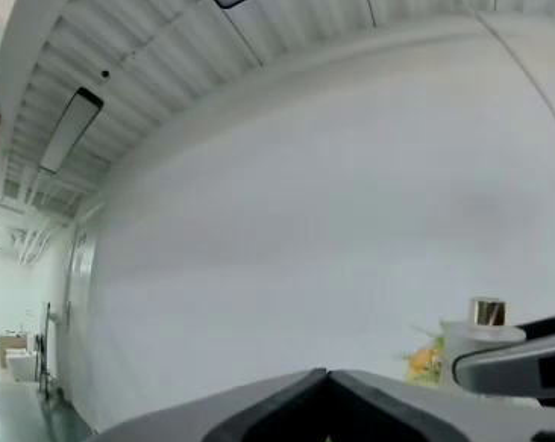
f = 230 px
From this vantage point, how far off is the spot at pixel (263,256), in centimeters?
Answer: 87.0 cm.
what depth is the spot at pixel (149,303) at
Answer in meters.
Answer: Somewhere near 1.184 m.
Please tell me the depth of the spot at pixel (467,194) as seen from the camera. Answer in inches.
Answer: Its depth is about 21.9 in.
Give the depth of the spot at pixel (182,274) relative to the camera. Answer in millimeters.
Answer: Somewhere near 1093 mm.
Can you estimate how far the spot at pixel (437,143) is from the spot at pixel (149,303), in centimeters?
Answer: ~155.0 cm
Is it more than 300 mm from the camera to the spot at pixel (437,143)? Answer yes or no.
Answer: yes
